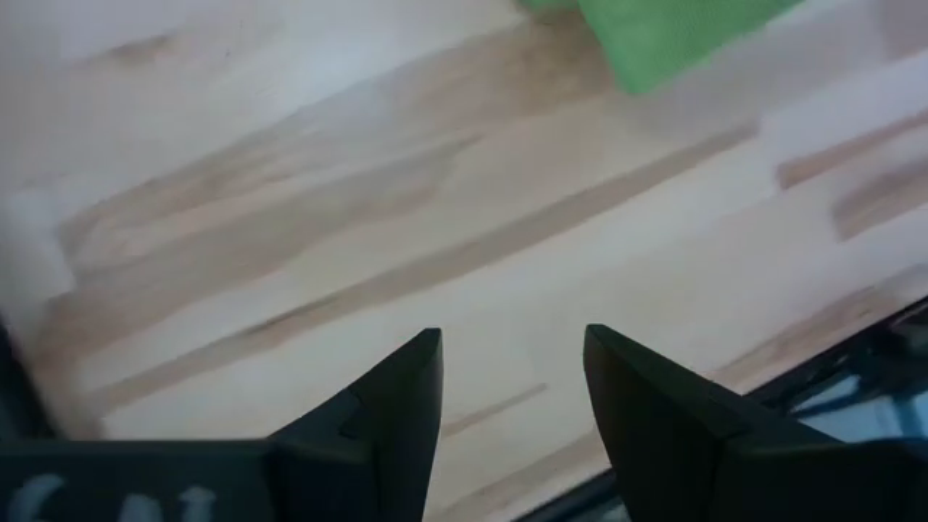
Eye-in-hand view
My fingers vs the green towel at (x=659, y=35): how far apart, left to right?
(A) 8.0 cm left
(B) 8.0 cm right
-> (B) 8.0 cm right
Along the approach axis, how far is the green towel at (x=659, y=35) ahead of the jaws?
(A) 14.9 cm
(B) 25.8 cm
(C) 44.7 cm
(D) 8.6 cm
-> (A) 14.9 cm
